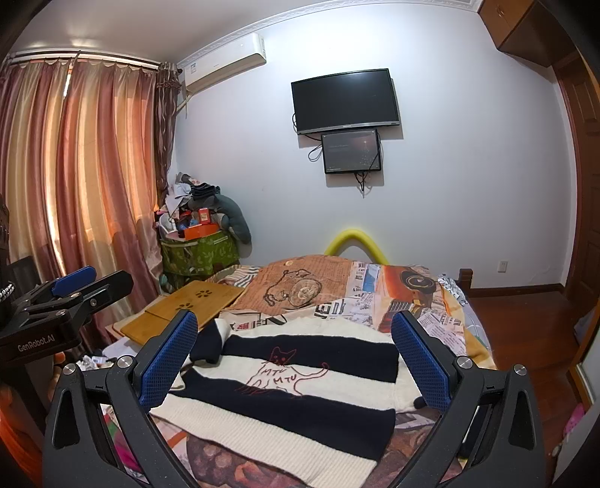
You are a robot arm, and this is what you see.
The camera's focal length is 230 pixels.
How far is the point at (x=154, y=294) from where the picture was taken?
It's 1.63 meters away.
Tell me the distance from the camera to the point at (x=242, y=180).
1.88 meters.
Find the depth of the point at (x=335, y=409).
Roughly 0.27 meters.
Estimate the real-world distance between the point at (x=467, y=173) and the point at (x=242, y=180).
I'd say 1.78 meters.
Is the point at (x=218, y=329) in excess of 1.1 meters from the lens? True or false?
false
Find the real distance, not the image one, between the point at (x=154, y=294) and the point at (x=362, y=290).
Just about 1.62 meters.
Find the distance between the point at (x=218, y=329) and the point at (x=387, y=180).
They're about 1.42 meters apart.
Quick one: depth of the point at (x=387, y=180)?
About 1.46 meters from the camera.
